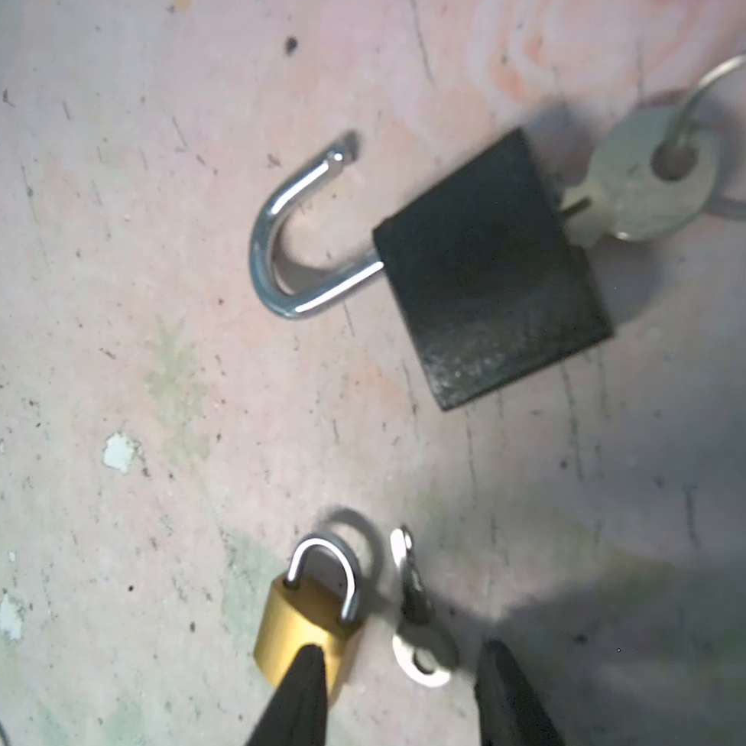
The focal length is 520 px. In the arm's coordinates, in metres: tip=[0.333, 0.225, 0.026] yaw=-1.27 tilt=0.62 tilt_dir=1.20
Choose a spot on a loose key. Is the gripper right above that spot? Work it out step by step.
Loose key: pixel (414, 626)
Where the gripper would land: (415, 639)
Gap right in the picture ≈ 0.001 m
Gap up in the picture ≈ 0.002 m
Picture right, in the arm's axes = (cos(yaw), sin(yaw)) = (cos(-1.27), sin(-1.27)) = (0.296, -0.955)
Picture up, in the arm's axes = (-sin(yaw), cos(yaw)) = (0.955, 0.296)
Move = gap right × picture right + gap up × picture up = 0.001 × (0.296, -0.955) + 0.002 × (0.955, 0.296) = (0.002, 0.000) m
Target = tip + move = (0.333, 0.225) + (0.002, 0.000) = (0.335, 0.225) m
Distance to move = √(0.002² + 0.000²) = 0.002 m
Lined up (within 0.02 m)? 0.002 < 0.02, so yes
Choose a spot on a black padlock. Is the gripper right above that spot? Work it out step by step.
Black padlock: pixel (493, 268)
Where the gripper would land: (415, 639)
Gap right in the picture ≈ 0.020 m
Gap up in the picture ≈ 0.066 m
Picture right, in the arm's axes = (cos(yaw), sin(yaw)) = (cos(-1.27), sin(-1.27)) = (0.296, -0.955)
Picture up, in the arm's axes = (-sin(yaw), cos(yaw)) = (0.955, 0.296)
Move = gap right × picture right + gap up × picture up = 0.020 × (0.296, -0.955) + 0.066 × (0.955, 0.296) = (0.069, 0.000) m
Target = tip + move = (0.333, 0.225) + (0.069, 0.000) = (0.402, 0.225) m
Distance to move = √(0.069² + 0.000²) = 0.069 m
Lined up (within 0.02 m)? 0.069 ≥ 0.02, so no
